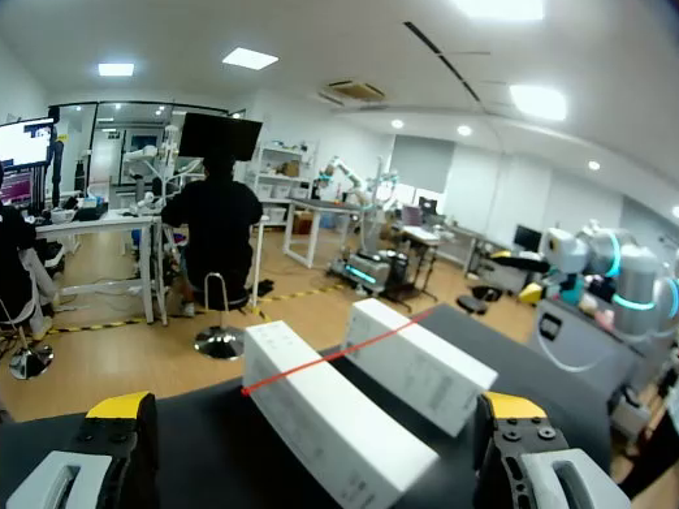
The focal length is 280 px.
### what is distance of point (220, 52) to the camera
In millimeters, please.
2595

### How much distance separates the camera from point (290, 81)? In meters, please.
3.692

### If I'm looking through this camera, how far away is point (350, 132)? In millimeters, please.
5508

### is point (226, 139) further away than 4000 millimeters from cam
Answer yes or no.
no

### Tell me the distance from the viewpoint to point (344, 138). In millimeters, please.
5468

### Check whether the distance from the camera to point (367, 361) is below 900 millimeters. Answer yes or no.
yes

